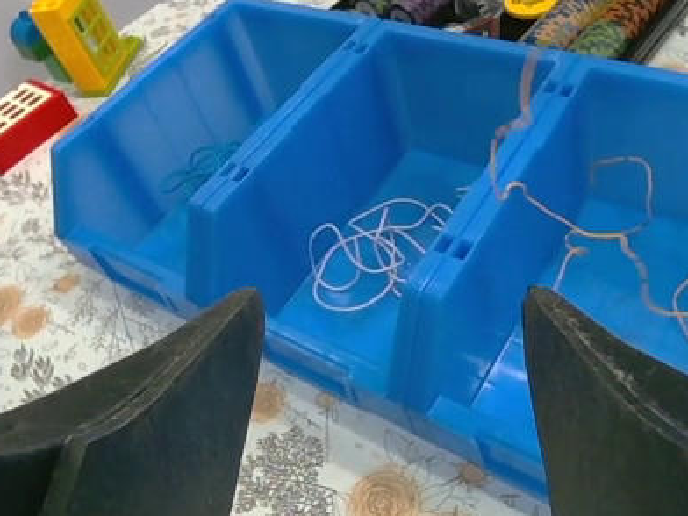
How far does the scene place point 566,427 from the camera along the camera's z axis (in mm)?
110

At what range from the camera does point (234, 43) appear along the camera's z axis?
1.896ft

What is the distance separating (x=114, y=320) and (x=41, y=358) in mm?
57

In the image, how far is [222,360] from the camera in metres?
0.117

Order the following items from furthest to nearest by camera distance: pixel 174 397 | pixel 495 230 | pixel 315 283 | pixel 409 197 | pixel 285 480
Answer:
pixel 409 197, pixel 315 283, pixel 285 480, pixel 495 230, pixel 174 397

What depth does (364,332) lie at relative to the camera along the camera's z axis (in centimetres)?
46.0

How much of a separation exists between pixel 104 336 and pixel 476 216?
30.2 centimetres

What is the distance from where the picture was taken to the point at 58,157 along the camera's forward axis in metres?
0.488

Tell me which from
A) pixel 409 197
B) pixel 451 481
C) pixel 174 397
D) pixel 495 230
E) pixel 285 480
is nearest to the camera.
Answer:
pixel 174 397

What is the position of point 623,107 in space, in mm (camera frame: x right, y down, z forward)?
(175, -94, 413)

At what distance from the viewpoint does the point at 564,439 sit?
0.111m

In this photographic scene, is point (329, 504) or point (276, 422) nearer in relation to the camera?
point (329, 504)

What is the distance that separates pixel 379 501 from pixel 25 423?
33.6 cm

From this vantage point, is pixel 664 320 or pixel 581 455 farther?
pixel 664 320

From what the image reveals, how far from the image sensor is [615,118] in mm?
422

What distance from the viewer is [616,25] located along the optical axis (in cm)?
53.5

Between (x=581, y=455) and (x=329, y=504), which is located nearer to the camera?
(x=581, y=455)

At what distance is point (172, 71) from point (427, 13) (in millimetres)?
247

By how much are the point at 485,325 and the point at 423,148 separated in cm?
20.9

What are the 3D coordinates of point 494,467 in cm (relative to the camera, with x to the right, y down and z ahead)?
(7.7, 10.7, 35.3)

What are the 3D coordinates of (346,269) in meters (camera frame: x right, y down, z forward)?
(0.003, 0.008, 0.496)

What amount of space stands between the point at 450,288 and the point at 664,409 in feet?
0.826

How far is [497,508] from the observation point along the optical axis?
371 mm
